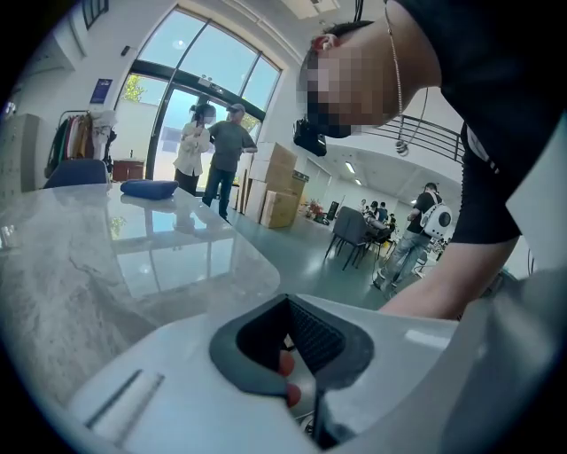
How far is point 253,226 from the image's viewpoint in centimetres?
222.6

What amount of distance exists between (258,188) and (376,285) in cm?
239.0

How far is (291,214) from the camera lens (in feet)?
8.897

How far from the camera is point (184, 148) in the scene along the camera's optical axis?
3.398 feet

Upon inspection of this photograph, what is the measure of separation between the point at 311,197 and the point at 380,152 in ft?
12.411

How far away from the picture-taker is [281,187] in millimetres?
2556

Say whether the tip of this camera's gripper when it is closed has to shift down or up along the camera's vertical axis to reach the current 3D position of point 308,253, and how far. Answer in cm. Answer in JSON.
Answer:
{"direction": "down", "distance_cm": 29.7}

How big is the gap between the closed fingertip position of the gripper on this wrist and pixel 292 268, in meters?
1.368

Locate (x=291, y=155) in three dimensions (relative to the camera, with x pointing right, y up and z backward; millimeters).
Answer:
(131, 1431, -2409)

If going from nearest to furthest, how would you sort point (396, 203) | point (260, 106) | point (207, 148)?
point (207, 148) → point (260, 106) → point (396, 203)

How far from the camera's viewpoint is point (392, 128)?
7.227 ft

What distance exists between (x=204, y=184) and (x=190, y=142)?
2.179 m

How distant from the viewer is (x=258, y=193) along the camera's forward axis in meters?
2.344

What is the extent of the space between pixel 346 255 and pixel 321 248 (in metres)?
0.498

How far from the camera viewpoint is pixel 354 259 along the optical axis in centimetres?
185.7

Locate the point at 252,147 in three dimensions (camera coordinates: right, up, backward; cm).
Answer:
(-45.1, 111.0, -162.9)

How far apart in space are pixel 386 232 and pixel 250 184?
275.9 cm

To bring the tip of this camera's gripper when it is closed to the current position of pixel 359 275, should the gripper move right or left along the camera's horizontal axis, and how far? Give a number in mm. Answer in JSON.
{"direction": "right", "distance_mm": 1005}

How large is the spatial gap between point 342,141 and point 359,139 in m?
0.427

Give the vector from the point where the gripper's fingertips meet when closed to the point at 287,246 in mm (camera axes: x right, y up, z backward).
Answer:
(25, -202, -1764)

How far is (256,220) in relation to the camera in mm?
2433

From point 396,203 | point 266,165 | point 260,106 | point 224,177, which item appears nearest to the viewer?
point 224,177

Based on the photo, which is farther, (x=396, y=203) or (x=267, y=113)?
(x=396, y=203)

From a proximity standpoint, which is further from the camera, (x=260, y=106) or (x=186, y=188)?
(x=260, y=106)

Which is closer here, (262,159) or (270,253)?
(270,253)

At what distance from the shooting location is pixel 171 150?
1.964 meters

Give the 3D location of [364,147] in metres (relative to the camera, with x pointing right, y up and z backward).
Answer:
(1.884, 1.935, -2.613)
